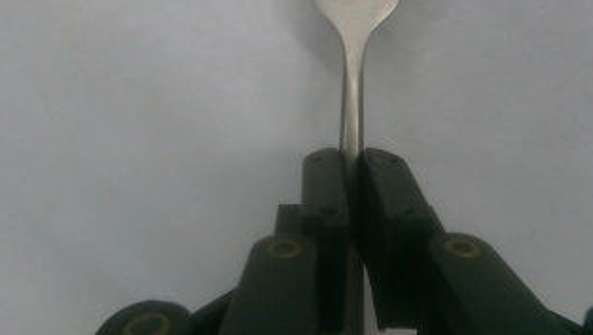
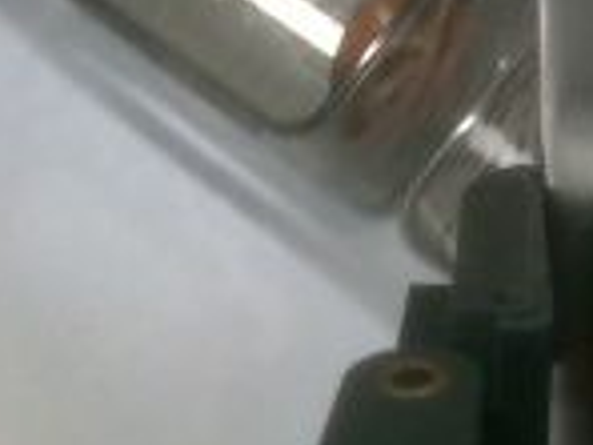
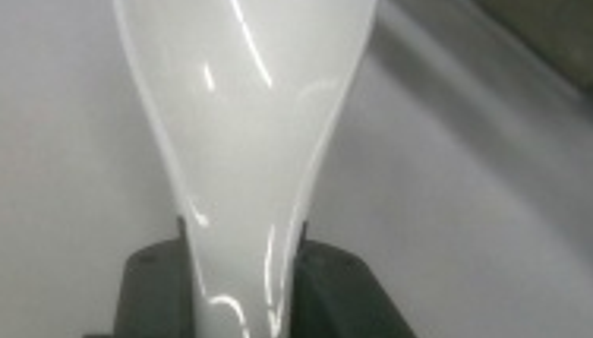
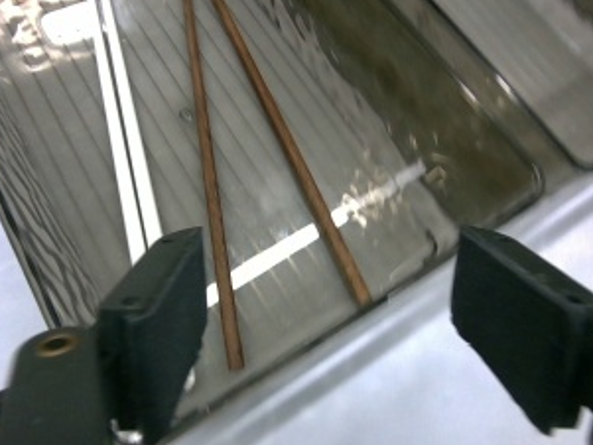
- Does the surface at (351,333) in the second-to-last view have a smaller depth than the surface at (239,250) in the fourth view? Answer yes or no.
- Yes.
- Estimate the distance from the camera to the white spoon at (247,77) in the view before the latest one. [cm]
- 9.2cm.
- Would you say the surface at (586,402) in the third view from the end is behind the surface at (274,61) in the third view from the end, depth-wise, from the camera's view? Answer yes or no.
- No.
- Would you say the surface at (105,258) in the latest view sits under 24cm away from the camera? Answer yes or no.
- Yes.
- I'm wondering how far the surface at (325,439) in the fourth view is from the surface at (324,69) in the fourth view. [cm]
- 18.4cm.
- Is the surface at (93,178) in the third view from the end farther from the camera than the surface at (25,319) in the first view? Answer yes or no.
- Yes.
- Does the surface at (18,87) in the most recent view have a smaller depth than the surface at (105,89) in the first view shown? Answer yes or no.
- No.
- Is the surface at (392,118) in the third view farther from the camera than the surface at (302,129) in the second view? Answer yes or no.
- No.
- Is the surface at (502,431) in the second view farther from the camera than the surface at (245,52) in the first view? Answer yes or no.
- No.
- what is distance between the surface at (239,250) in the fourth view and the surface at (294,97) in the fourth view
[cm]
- 9.3cm.
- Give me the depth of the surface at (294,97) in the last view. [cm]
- 23.5cm.
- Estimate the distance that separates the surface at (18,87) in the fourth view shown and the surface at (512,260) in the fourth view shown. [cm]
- 23.8cm.
